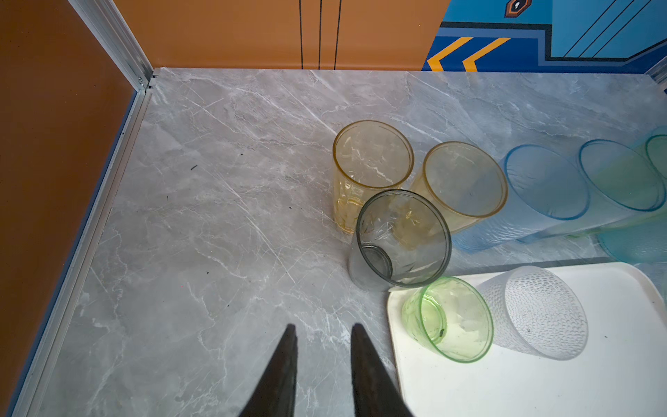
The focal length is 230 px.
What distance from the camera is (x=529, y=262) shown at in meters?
0.34

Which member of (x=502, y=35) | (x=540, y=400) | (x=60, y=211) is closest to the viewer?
(x=540, y=400)

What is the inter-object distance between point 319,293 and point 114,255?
0.929 ft

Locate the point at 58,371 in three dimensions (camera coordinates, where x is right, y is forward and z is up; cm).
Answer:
(-30.2, 26.5, -17.8)

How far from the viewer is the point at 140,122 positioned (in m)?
0.42

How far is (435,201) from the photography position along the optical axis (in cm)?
22.2

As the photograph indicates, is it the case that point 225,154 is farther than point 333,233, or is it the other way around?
point 225,154

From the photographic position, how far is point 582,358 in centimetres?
29.3

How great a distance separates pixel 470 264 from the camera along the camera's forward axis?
339 mm

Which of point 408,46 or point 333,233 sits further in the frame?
point 408,46

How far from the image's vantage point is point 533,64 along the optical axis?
0.55 metres

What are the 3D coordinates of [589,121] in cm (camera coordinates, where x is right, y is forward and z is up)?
(53.7, 47.4, 15.6)

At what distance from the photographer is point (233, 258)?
0.33 metres

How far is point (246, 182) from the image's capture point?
377 millimetres

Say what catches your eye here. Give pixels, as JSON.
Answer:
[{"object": "grey glass", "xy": [404, 238]}]

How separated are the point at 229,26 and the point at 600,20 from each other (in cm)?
74.6

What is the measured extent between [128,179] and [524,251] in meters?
0.62

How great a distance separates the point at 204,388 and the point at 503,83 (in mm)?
730
